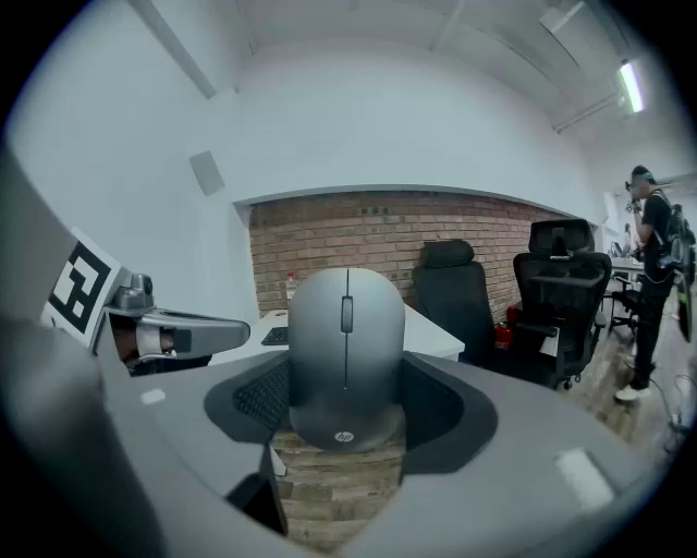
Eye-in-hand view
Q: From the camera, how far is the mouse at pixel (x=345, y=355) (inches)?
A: About 2.9in.
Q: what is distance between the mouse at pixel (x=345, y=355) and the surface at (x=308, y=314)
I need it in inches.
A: About 1.1in apart.
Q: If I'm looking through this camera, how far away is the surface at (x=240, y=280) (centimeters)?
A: Somewhere near 83.6cm.
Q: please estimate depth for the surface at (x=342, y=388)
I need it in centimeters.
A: Approximately 7.2cm.
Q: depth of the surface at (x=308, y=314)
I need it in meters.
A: The surface at (x=308, y=314) sits about 0.081m away.
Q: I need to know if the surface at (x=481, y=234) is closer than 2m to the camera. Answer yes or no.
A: Yes
